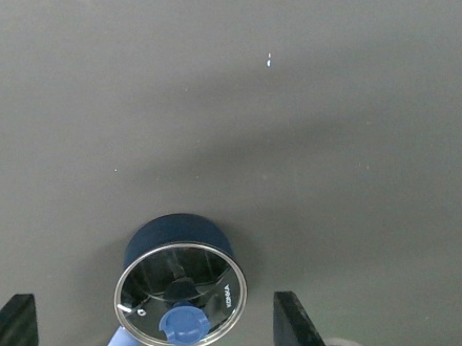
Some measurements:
fingertip plane to the blue saucepan at (180, 281) - 367 mm
the blue saucepan at (180, 281) offset from gripper (L/R) - Right: 7 mm
